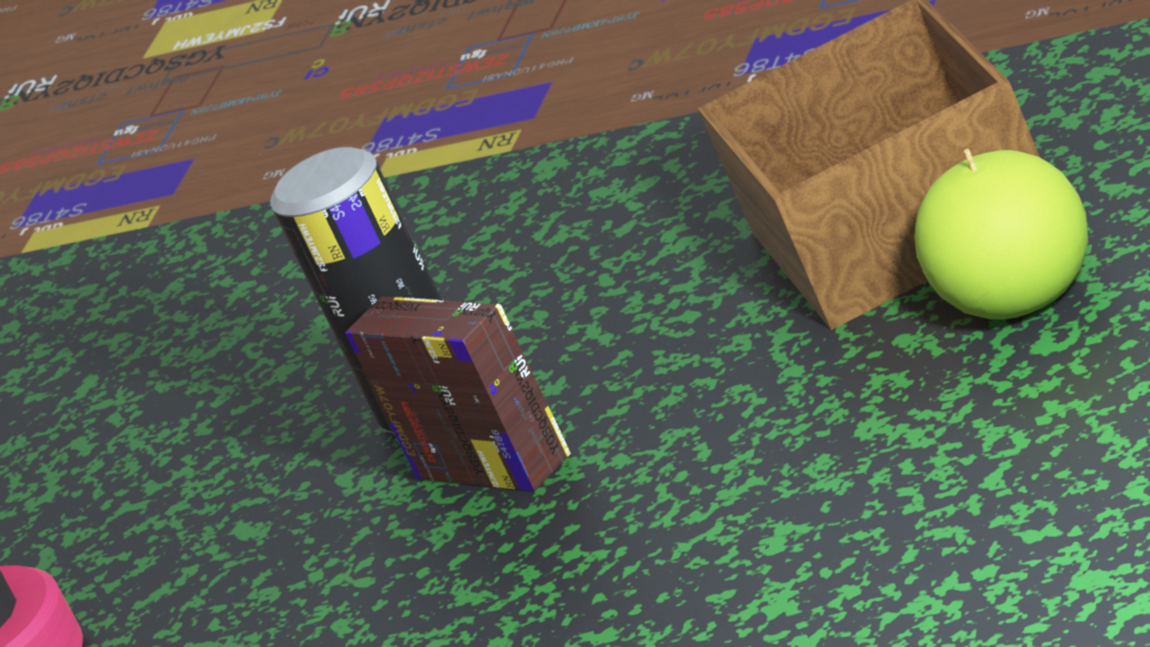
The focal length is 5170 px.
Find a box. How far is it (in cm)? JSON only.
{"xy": [458, 392], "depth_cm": 233.2}
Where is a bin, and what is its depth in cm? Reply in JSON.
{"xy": [842, 115], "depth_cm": 245.5}
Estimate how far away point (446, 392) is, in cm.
233.8
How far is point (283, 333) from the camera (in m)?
2.573
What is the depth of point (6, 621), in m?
2.360
